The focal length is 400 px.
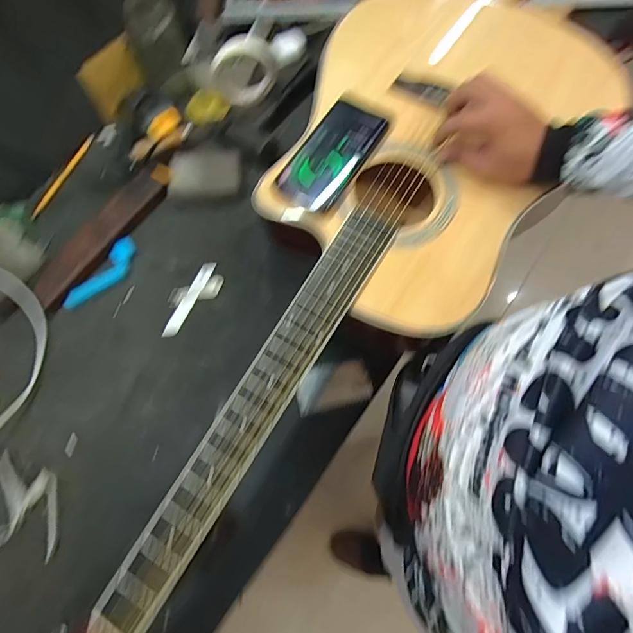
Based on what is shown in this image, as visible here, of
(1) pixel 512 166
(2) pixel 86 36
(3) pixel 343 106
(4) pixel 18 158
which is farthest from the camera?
(2) pixel 86 36

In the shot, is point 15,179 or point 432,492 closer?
point 432,492

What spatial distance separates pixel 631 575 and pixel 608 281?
191 millimetres

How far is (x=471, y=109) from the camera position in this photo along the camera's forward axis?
41.5cm

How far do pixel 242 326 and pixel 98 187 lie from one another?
1.045 feet

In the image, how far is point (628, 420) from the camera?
0.577 ft

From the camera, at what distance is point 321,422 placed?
513mm

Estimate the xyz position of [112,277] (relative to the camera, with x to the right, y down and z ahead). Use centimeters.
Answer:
(-28.2, -5.5, 56.0)

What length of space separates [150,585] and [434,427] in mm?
282

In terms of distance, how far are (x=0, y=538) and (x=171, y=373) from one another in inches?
10.03

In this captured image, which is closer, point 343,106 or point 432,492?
point 432,492

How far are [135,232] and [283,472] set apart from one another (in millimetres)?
390

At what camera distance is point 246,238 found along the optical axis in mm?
585

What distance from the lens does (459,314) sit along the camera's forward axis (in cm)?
42.6

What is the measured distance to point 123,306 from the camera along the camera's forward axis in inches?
21.55

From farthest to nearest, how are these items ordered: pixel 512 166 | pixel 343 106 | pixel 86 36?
pixel 86 36 > pixel 343 106 > pixel 512 166

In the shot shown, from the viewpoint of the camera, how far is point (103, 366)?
0.516 metres

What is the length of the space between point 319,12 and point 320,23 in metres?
0.016

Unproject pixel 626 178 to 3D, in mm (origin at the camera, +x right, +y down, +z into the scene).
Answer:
(287, -127, 374)

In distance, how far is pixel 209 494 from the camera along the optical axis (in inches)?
14.71

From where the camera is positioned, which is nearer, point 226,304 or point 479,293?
point 479,293

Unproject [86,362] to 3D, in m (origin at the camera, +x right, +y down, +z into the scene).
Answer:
(-0.294, 0.059, 0.519)

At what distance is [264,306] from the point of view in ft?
1.832
